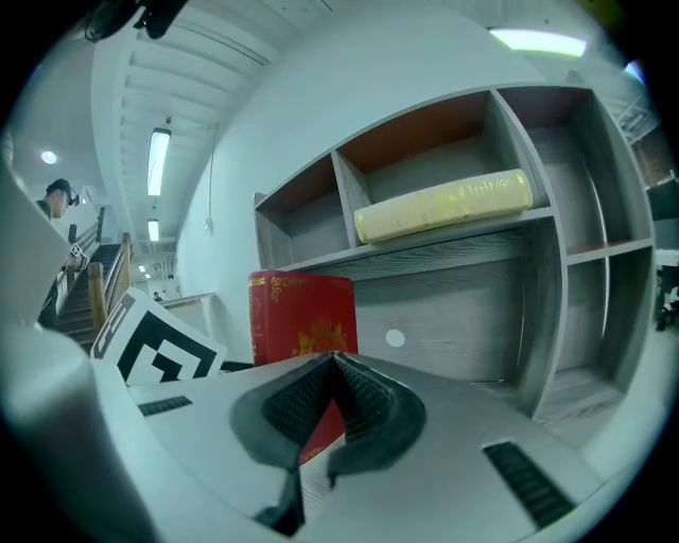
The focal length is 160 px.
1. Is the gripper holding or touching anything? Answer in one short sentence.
The gripper's dark fingers appear to be at the lower part of a red book with gold decoration, though it's hard to tell whether they are gripping it.
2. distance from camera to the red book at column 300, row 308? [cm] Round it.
19 centimetres.
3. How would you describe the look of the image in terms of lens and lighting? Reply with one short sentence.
It is a brightly lit fisheye view with strong curved distortion, dark corners and a cool bluish-green tint.
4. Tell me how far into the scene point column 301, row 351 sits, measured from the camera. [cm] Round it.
18 centimetres.
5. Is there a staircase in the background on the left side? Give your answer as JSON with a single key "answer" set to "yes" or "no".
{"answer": "yes"}
